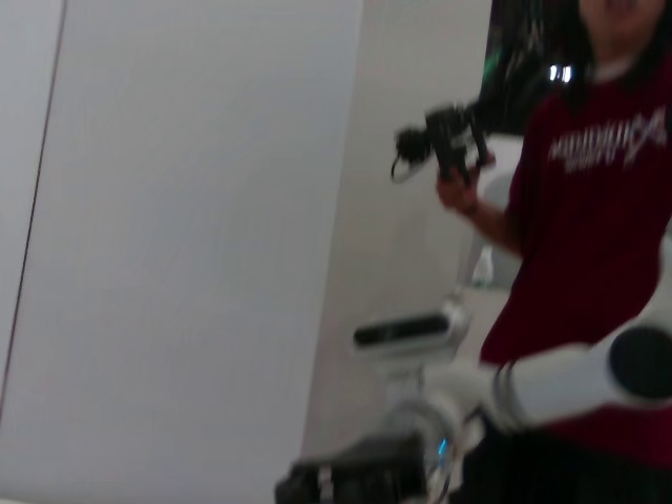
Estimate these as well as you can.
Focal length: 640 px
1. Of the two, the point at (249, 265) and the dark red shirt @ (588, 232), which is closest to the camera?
point at (249, 265)
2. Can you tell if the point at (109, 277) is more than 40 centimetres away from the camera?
yes
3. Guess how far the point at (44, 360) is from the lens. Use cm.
82.6
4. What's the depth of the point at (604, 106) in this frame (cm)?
103.9
